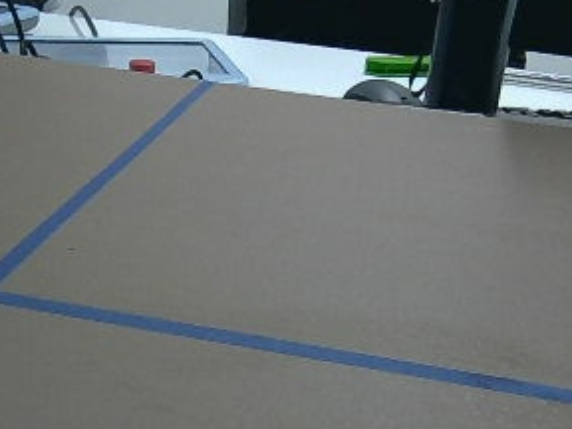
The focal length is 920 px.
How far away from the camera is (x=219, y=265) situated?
438 millimetres

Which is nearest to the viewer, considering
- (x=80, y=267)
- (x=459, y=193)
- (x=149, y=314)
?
(x=149, y=314)

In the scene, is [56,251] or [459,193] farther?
[459,193]

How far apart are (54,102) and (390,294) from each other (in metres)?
0.335

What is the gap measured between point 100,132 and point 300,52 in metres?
0.780

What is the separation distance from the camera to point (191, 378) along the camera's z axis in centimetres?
34.4

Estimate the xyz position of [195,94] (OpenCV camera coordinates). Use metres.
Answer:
(-0.070, -0.092, 0.709)

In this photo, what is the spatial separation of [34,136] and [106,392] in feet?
0.982

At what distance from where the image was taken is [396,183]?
0.568m

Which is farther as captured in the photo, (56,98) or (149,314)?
(56,98)

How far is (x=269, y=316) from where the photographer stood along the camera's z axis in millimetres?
395

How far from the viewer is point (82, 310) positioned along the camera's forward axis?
385 mm

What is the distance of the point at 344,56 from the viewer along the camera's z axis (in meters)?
1.360

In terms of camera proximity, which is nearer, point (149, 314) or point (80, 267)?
point (149, 314)

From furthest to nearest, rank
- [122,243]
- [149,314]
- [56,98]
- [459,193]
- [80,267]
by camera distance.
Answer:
1. [56,98]
2. [459,193]
3. [122,243]
4. [80,267]
5. [149,314]

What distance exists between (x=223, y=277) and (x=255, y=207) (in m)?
0.089

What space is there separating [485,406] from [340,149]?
0.980 ft

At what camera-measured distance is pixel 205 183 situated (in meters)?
0.538

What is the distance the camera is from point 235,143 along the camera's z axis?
60.9 centimetres

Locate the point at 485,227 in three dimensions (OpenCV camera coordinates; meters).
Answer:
(0.110, 0.008, 0.513)

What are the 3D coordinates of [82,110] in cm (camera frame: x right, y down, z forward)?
(-14.4, -7.3, 64.8)

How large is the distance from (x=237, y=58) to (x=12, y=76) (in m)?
0.610

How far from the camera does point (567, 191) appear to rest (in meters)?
0.580
